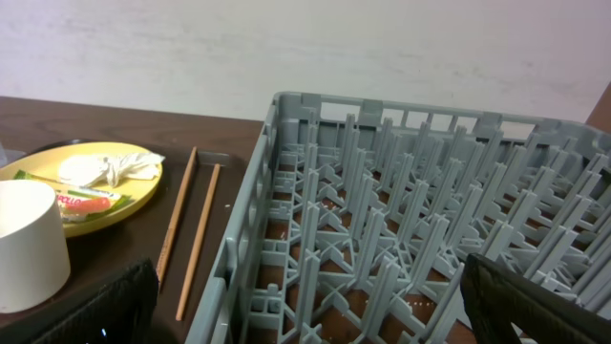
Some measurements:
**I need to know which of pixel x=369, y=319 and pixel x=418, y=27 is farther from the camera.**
It would be pixel x=418, y=27.

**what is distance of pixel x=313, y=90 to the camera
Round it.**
59 centimeters, roughly.

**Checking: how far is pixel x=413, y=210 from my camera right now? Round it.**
That's 31 centimeters.

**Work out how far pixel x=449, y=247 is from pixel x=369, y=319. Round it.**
Roughly 15 centimeters.

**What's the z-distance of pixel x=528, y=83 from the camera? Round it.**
57 centimeters, roughly.

